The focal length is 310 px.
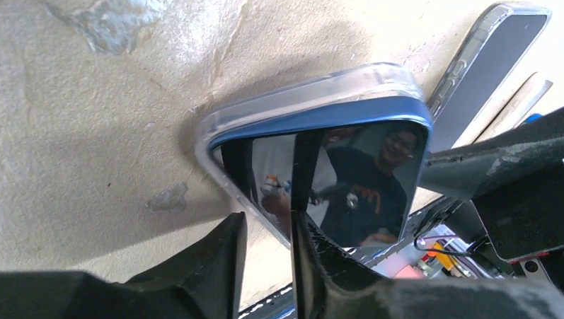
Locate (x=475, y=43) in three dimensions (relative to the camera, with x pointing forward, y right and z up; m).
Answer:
(0.171, 0.110, 0.066)

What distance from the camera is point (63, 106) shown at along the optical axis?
0.075m

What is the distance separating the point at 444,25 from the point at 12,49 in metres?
0.171

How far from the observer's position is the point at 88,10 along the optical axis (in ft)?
0.216

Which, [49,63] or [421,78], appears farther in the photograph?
[421,78]

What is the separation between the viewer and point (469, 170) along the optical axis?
152 mm

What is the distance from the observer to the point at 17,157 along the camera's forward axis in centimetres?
7.7

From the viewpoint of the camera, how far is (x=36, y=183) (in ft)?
0.276

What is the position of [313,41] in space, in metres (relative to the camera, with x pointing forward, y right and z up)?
(0.109, 0.011, 0.042)

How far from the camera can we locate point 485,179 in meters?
0.162

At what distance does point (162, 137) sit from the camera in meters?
0.098

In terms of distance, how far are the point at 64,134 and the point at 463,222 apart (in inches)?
22.81

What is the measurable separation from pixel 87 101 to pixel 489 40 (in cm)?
19.7

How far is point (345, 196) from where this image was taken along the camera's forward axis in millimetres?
129

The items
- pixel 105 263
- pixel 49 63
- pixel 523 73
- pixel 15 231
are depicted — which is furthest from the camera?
pixel 523 73

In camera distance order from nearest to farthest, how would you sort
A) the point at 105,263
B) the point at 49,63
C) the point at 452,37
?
the point at 49,63, the point at 105,263, the point at 452,37

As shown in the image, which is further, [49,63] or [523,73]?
[523,73]

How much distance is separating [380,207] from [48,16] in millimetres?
127

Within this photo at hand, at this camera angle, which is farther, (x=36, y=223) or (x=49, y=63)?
(x=36, y=223)

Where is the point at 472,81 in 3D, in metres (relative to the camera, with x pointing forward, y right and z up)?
(0.195, 0.123, 0.050)

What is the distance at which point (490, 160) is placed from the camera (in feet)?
0.478

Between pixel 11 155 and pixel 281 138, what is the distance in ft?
0.235

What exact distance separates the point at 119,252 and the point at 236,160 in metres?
0.064
